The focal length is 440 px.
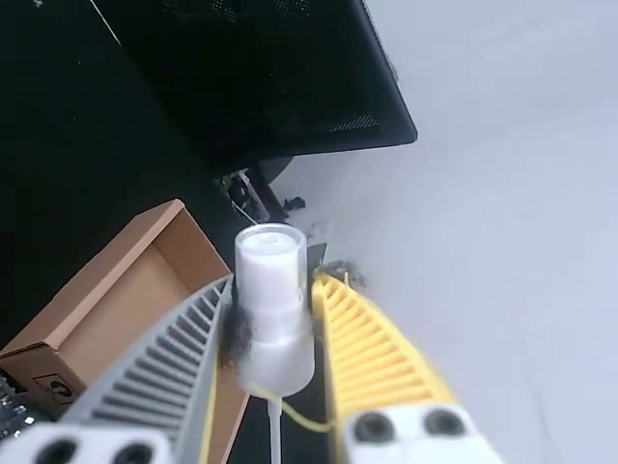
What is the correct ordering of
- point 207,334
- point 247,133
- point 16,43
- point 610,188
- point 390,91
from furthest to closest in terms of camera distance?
1. point 610,188
2. point 247,133
3. point 390,91
4. point 16,43
5. point 207,334

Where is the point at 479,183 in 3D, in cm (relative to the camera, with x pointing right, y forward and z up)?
(43.2, 105.5, 10.3)

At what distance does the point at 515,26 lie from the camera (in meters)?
1.081

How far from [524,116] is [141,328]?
103.4cm

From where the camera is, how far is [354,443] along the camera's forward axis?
0.242 feet

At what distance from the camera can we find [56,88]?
368 millimetres

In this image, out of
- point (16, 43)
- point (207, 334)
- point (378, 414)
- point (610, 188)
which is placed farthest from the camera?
point (610, 188)

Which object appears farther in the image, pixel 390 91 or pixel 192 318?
pixel 390 91

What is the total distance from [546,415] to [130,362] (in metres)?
0.766

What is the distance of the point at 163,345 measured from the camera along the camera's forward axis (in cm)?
9.6

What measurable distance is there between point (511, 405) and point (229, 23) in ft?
2.324

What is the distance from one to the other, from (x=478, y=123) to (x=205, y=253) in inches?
40.09

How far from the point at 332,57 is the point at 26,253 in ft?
1.095

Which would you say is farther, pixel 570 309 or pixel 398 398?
pixel 570 309

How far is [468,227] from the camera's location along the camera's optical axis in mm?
1000

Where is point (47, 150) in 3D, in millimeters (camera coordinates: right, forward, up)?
(-194, 341, 59)

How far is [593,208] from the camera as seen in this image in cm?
79.7

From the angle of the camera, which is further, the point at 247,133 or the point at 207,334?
the point at 247,133

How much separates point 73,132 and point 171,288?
6.04 inches

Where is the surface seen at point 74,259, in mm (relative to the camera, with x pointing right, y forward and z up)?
(-166, 327, -25)

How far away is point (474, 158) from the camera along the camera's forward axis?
1122mm

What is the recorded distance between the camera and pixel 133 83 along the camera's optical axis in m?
0.454

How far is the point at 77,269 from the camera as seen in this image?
327 millimetres
